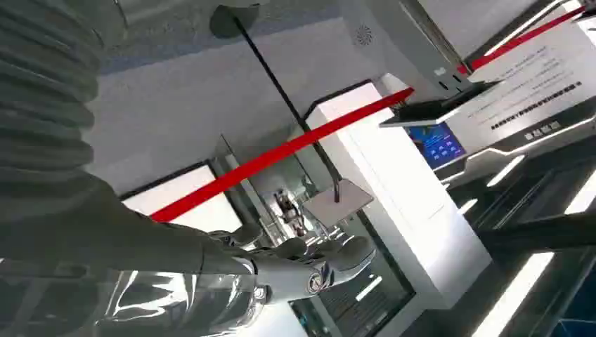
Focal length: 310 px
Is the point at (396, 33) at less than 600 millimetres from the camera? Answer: no
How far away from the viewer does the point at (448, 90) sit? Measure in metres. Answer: ~1.26 metres
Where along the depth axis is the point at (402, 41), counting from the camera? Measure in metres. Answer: ~1.33 metres
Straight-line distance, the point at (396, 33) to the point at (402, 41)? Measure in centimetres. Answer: ~5 centimetres
